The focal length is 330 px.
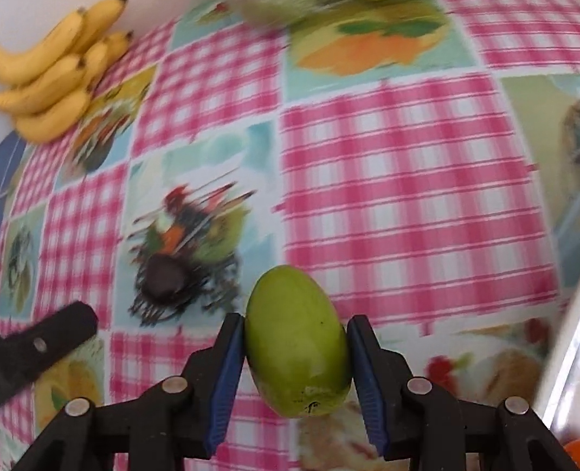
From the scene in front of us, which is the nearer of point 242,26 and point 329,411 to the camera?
point 329,411

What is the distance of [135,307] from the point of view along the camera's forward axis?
0.185 metres

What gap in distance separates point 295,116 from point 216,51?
12.1cm

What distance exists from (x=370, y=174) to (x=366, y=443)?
122mm

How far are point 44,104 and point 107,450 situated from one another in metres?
0.371

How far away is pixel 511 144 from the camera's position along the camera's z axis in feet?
0.431

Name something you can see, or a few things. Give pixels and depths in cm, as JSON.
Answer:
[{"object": "green mango", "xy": [297, 341], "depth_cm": 10.3}, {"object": "dark plum", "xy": [164, 276], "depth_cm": 15.8}]

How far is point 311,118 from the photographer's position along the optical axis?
17.7cm

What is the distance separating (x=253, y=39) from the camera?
0.229 meters

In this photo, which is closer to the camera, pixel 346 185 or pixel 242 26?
pixel 346 185

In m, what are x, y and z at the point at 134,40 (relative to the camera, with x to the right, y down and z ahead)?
(-0.188, -0.234, 0.320)

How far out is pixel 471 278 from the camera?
0.406 feet

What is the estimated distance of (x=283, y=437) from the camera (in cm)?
13.1

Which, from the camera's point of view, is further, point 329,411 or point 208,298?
point 208,298

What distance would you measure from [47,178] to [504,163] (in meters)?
0.397

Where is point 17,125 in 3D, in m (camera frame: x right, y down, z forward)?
(-0.357, -0.144, 0.309)

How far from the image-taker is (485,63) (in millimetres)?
147

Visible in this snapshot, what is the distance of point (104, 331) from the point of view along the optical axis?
0.190 meters
